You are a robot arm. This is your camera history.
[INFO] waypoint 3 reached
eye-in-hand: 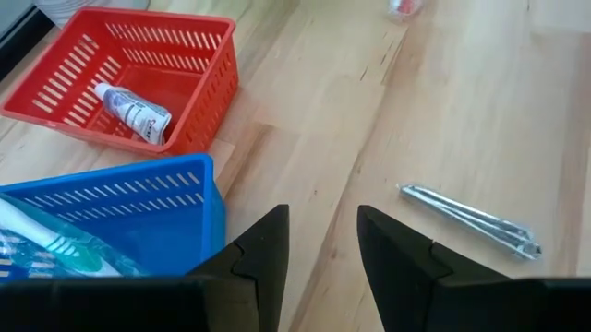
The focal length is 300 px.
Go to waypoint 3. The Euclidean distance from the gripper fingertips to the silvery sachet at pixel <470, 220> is 0.114 metres.
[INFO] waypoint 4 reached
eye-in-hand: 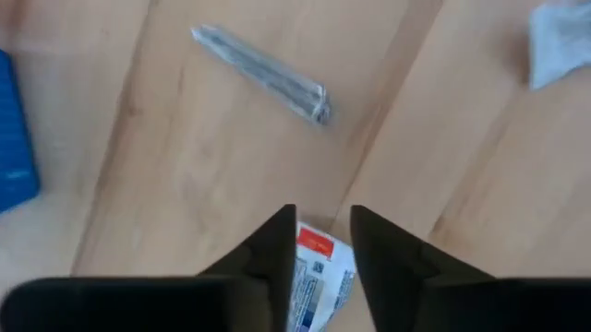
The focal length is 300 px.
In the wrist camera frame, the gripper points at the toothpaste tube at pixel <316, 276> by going down.
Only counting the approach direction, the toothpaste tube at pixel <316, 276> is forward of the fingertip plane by 0.022 metres.
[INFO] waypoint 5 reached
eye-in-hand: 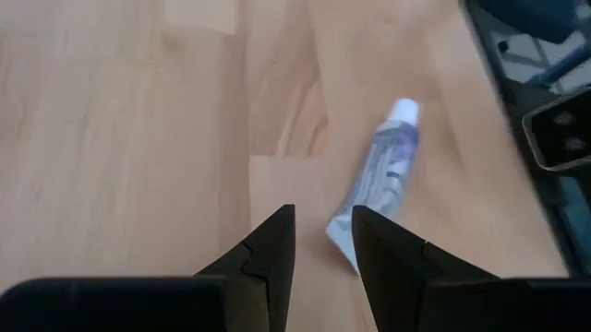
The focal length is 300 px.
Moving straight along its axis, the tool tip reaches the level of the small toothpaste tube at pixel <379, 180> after 0.040 metres.
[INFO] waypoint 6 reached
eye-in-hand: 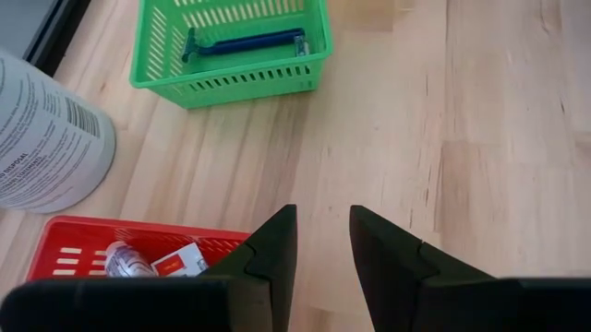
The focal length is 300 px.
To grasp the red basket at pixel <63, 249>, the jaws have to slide left.
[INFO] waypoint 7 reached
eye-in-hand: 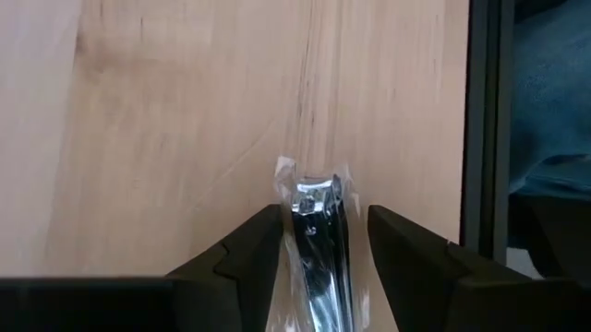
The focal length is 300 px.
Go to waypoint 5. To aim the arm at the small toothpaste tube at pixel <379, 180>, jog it 0.029 metres to the right and 0.000 metres up.
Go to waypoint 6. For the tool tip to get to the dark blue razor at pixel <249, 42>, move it 0.055 metres to the left, 0.072 metres up and 0.202 metres forward.
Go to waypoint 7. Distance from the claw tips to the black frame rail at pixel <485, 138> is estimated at 0.067 metres.
